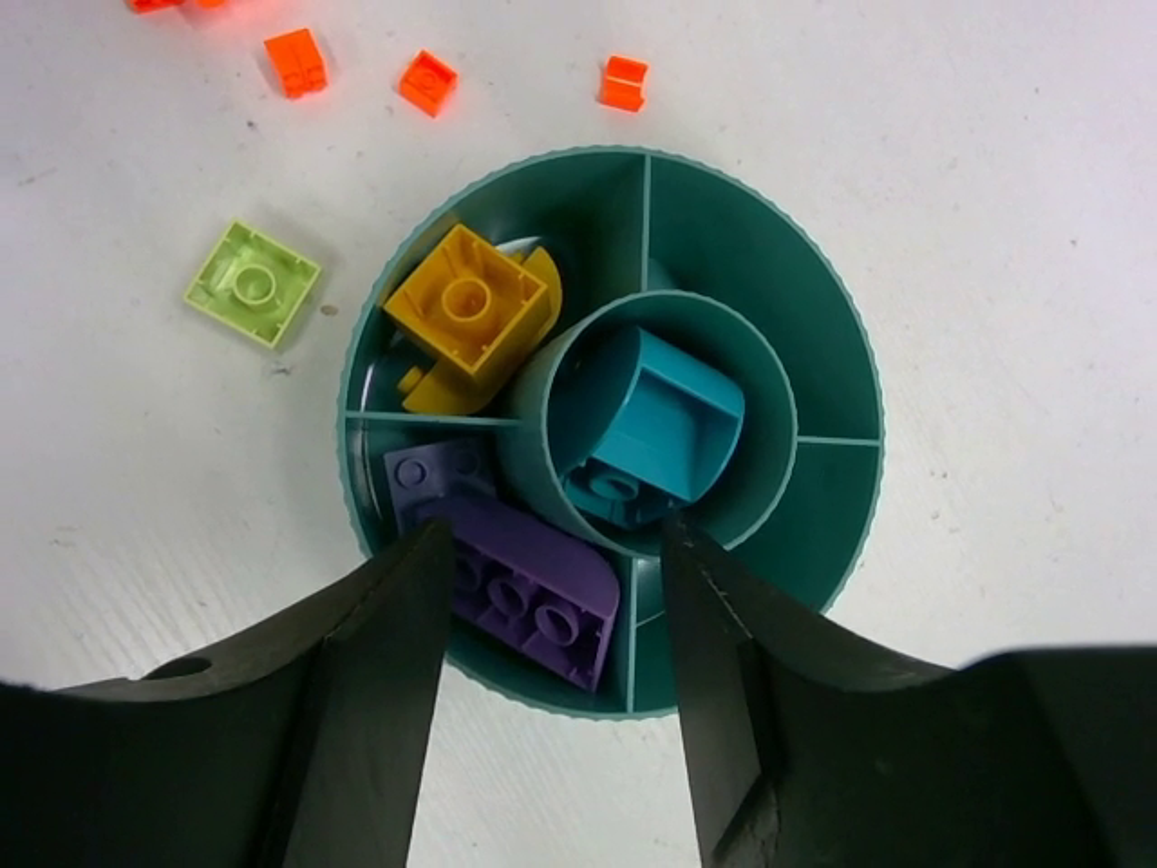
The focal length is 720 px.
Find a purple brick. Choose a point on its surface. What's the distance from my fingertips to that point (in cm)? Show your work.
Where the fingertips would meet: at (557, 531), depth ≈ 14.9 cm
Purple brick: at (431, 471), depth ≈ 21.3 cm
Ahead = object depth - fingertip depth = 21.3 - 14.9 = 6.4 cm
Right of the fingertips ≈ -4.0 cm
Down from the fingertips ≈ -1.0 cm
Distance = √(ahead² + right² + down²) = √(6.4² + (-4.0)² + (-1.0)²) = 7.6 cm
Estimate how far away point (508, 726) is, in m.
0.267
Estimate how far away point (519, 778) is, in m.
0.268
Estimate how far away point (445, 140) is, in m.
0.269
